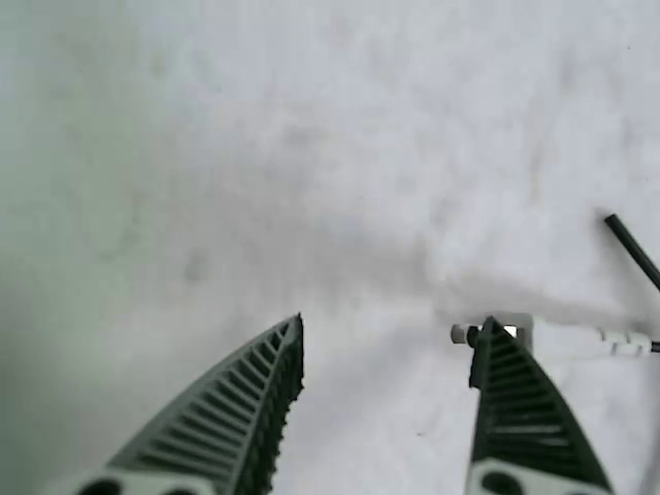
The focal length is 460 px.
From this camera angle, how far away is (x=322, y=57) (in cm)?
13.2

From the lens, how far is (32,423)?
0.502 ft

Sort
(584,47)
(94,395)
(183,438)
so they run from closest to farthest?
(183,438)
(584,47)
(94,395)

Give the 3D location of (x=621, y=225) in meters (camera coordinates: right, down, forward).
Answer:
(0.082, -0.006, 0.132)

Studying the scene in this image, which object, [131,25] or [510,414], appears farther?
[131,25]

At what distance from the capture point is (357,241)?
13.9 cm

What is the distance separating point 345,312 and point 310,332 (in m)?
0.013

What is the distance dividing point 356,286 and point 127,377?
0.079 meters

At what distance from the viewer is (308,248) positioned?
0.459ft

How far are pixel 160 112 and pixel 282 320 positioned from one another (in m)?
0.071

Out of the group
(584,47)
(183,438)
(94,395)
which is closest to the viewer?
(183,438)

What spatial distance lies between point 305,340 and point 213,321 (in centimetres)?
2.9

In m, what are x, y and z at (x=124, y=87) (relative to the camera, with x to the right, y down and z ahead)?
(-0.060, -0.047, 0.137)

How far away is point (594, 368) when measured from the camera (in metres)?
0.140

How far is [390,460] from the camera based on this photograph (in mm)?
148

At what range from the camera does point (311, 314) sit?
0.468 ft

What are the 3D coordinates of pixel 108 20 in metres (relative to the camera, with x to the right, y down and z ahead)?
(-0.064, -0.065, 0.134)

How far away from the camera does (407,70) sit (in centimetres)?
13.2

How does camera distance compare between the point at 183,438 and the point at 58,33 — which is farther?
the point at 58,33

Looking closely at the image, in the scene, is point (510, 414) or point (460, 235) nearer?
point (510, 414)

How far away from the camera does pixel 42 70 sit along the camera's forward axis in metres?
0.138

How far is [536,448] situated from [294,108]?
10.3 centimetres

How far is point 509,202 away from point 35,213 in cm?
14.3
